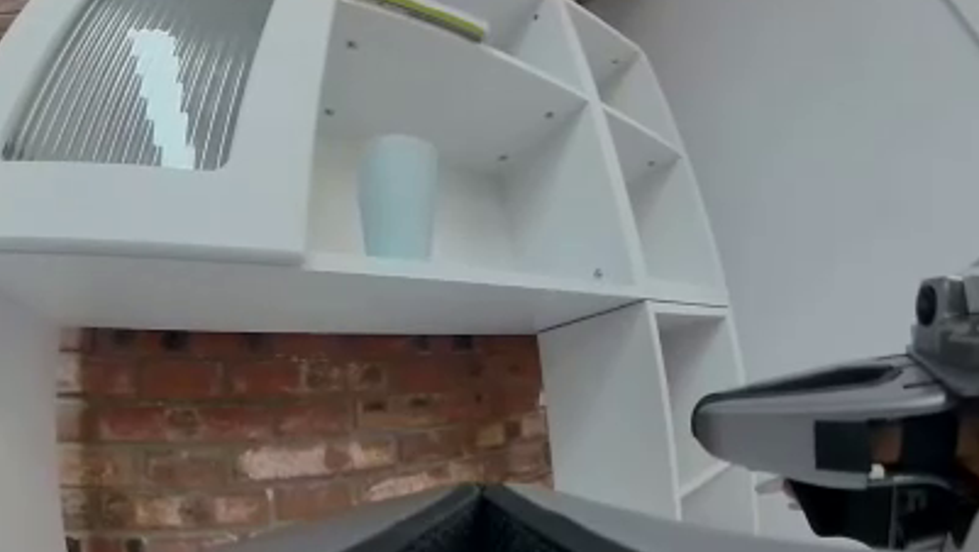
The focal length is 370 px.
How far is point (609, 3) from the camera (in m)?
1.18
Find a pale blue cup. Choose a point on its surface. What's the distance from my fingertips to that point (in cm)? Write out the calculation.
Where the fingertips would meet: at (509, 480), depth ≈ 11.0 cm
Pale blue cup: at (396, 196), depth ≈ 30.4 cm
Ahead = object depth - fingertip depth = 30.4 - 11.0 = 19.4 cm
Right of the fingertips ≈ -8.3 cm
Down from the fingertips ≈ -15.2 cm
Distance = √(ahead² + right² + down²) = √(19.4² + (-8.3)² + (-15.2)²) = 26.0 cm
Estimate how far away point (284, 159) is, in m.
0.23
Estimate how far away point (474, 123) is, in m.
0.55
